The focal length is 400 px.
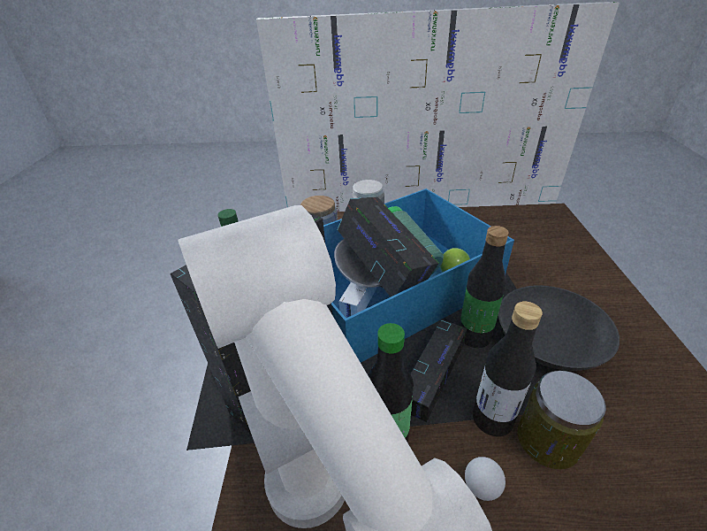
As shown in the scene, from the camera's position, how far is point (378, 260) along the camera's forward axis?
28.13 inches

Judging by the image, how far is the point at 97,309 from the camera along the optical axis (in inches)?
69.62

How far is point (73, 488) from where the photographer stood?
1.169m

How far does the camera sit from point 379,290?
2.747ft

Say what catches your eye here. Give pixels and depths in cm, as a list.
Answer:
- jar (560,419): 48.2 cm
- bottle (507,373): 49.8 cm
- bowl (565,327): 73.5 cm

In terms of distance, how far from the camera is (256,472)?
55.7 centimetres

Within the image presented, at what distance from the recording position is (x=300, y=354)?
0.276 metres

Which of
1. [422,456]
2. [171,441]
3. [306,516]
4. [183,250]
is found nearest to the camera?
[183,250]

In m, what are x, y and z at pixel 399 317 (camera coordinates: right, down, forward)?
(0.081, 0.090, 0.689)

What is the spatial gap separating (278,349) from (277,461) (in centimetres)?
18.1

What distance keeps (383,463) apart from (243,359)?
0.461 ft

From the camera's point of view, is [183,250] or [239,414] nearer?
[183,250]

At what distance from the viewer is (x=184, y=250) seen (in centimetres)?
26.0

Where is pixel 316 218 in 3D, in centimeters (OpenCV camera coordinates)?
(-4.9, -6.3, 53.1)

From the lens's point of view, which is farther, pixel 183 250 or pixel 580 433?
pixel 580 433

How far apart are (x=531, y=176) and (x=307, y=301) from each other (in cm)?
102.1

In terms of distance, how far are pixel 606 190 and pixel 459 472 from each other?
8.055 feet

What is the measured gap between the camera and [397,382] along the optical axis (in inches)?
18.48
